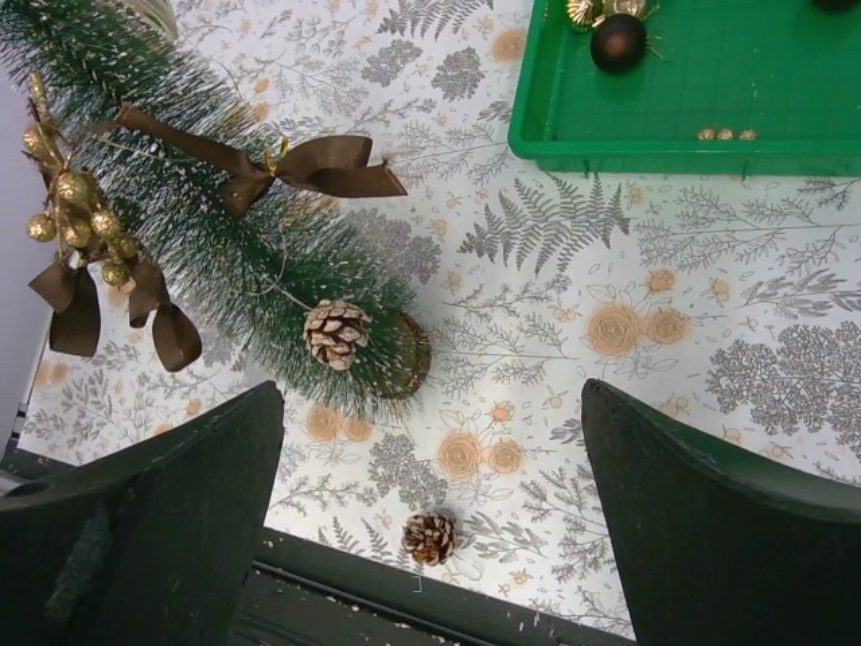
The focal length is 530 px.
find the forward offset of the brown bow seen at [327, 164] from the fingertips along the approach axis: Close to 12.1 centimetres.
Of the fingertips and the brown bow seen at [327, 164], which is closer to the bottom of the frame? The fingertips are nearer the bottom of the frame than the brown bow seen at [327, 164].
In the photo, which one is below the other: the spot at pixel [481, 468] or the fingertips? In the photo, the spot at pixel [481, 468] is below the fingertips.
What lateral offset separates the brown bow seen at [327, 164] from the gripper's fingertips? Roughly 4.5 centimetres to the left.
